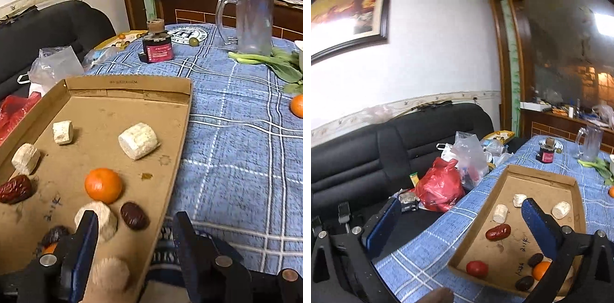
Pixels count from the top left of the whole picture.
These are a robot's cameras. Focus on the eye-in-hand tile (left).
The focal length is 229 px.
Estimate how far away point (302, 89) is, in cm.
29.2
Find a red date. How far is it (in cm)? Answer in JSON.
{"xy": [13, 189], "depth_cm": 21.5}
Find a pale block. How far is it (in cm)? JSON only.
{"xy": [26, 158], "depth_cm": 24.3}
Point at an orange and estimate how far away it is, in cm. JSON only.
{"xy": [103, 185], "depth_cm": 19.8}
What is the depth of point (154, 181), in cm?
22.5
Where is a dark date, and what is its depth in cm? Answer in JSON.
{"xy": [134, 215], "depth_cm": 18.4}
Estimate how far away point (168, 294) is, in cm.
14.8
